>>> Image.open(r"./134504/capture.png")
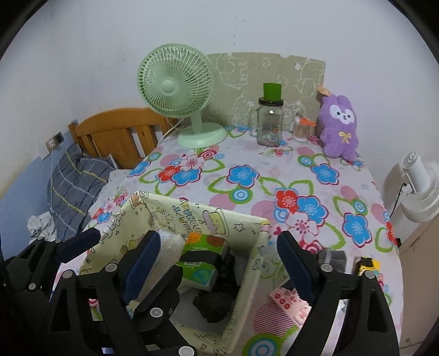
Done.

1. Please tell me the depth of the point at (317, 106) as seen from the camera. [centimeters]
46.3cm from the camera.
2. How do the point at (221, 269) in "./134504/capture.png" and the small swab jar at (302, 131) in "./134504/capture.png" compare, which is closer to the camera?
The point at (221, 269) in "./134504/capture.png", I think.
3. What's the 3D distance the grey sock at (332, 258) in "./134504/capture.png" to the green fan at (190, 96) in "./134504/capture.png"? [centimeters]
Roughly 44.1cm.
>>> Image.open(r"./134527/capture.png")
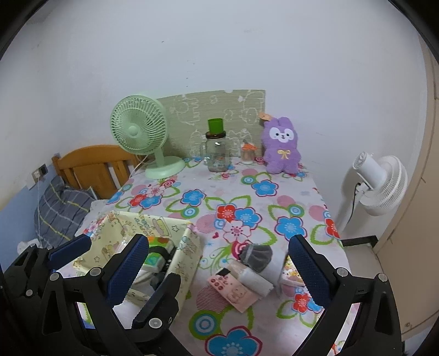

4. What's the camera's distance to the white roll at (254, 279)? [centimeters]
Looks like 26.0cm.
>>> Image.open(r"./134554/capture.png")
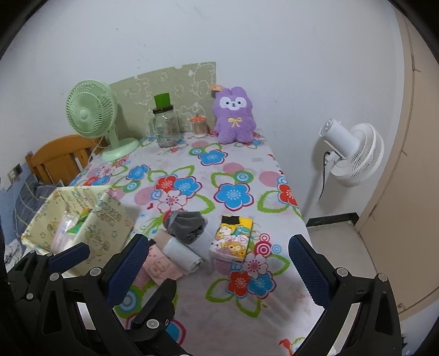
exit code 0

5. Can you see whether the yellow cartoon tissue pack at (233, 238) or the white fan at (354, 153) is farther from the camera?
The more distant is the white fan.
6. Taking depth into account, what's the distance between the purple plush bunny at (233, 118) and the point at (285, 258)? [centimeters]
The distance is about 43.9cm.
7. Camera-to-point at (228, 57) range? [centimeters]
Roughly 48.3cm from the viewpoint.
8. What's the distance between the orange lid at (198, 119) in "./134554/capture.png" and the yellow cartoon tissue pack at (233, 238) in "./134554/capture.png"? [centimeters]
approx 44.2cm
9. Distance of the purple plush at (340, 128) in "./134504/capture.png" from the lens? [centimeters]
That's 37.7cm.
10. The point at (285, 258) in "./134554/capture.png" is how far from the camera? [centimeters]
Depth: 22.5cm.
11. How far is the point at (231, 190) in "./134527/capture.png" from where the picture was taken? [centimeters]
51.4cm, roughly.
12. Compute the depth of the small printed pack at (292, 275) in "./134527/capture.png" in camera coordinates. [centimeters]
Somewhere near 24.5cm.
